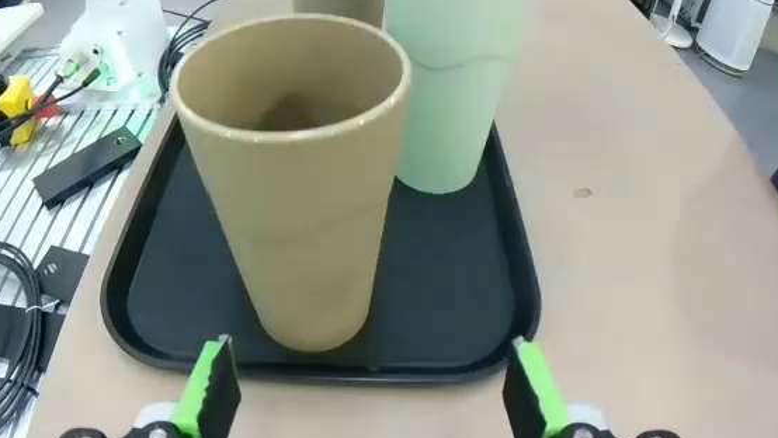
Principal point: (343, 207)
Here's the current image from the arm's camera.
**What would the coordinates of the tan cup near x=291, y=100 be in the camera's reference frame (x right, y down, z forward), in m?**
(-0.025, -0.053, 0.229)

